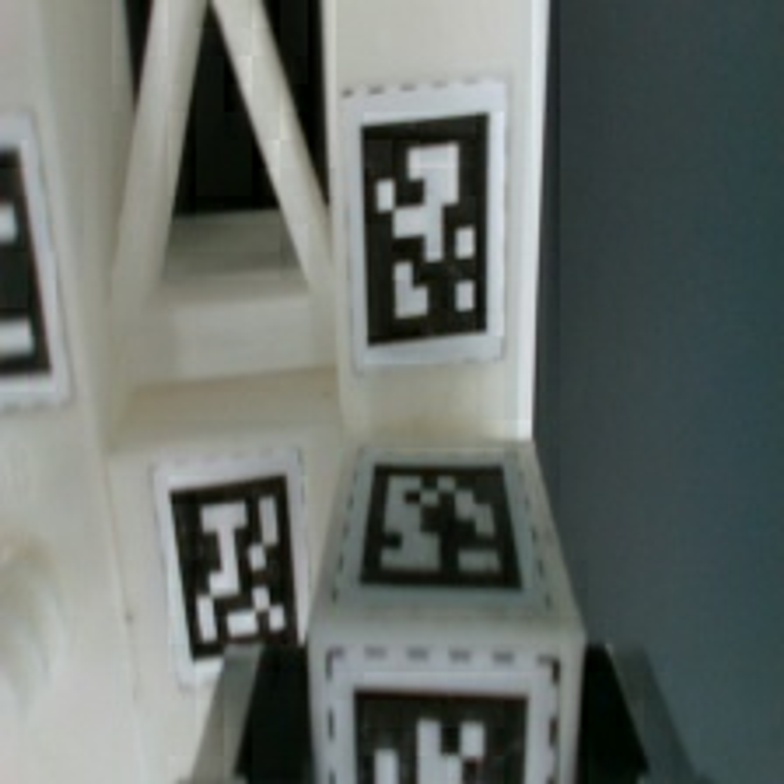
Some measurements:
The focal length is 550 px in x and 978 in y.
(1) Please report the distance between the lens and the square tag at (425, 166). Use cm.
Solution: 8.8 centimeters
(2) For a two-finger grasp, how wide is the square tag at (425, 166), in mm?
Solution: 25 millimeters
